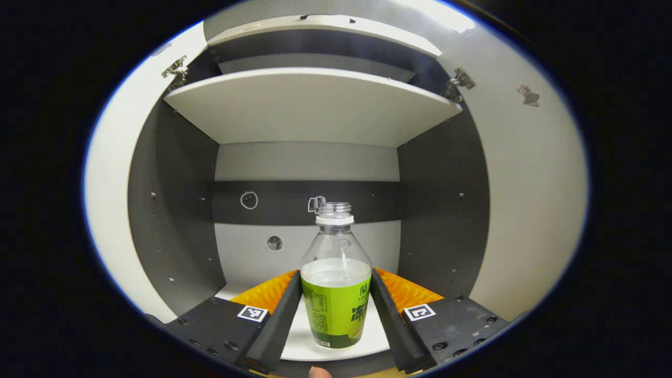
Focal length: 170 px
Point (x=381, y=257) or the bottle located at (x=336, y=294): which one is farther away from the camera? point (x=381, y=257)
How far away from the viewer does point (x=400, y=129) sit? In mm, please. 330 mm
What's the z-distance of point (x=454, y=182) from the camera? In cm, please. 24.9 cm
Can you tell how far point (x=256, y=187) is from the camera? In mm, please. 365 mm
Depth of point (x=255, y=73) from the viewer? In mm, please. 148 mm
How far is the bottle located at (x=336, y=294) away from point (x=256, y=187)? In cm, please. 33.7 cm
